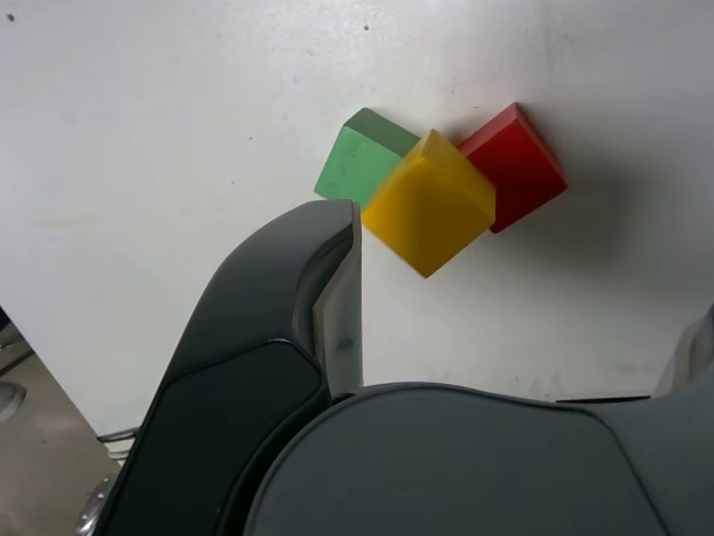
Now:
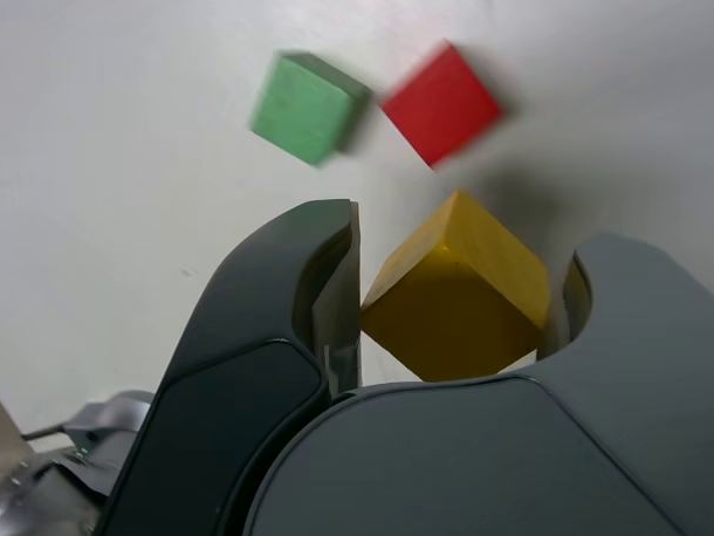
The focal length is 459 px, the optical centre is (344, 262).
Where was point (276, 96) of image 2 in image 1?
[337, 161]
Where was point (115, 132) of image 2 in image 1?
[174, 178]
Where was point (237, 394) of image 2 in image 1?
on the gripper
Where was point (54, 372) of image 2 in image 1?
[124, 386]
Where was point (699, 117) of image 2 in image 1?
out of view
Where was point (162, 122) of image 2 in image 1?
[219, 169]
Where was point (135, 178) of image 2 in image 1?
[194, 219]
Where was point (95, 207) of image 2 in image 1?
[157, 245]
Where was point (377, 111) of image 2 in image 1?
hidden
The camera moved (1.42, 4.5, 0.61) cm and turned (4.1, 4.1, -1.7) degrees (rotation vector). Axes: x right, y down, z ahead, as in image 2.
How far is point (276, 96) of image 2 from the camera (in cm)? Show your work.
Match in image 1: (337, 161)
Lens distortion: small
With the camera's turn undone = (337, 161) rotated by (-4.1, -4.1, 1.7) degrees = (307, 194)
Shift in y = 194 − 96 = 98 px
Pixels from centre = 194 − 262 = -68 px
Depth = (focal length × move down − pixels from centre × move ahead) / shift = (459 × 4.5 − (-68) × 0.61) / 98 = (2065.5 − (-41.48)) / 98 = 2106.98 / 98 = 21.5 cm
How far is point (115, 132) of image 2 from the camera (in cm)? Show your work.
Match in image 1: (174, 178)
Lens distortion: small
With the camera's turn undone = (174, 178) rotated by (-4.1, -4.1, 1.7) degrees = (140, 204)
Shift in y = 204 − 132 = 72 px
Pixels from centre = 204 − 262 = -58 px
Depth = (focal length × move down − pixels from centre × move ahead) / shift = (459 × 4.5 − (-58) × 0.61) / 72 = (2065.5 − (-35.38)) / 72 = 2100.88 / 72 = 29.2 cm
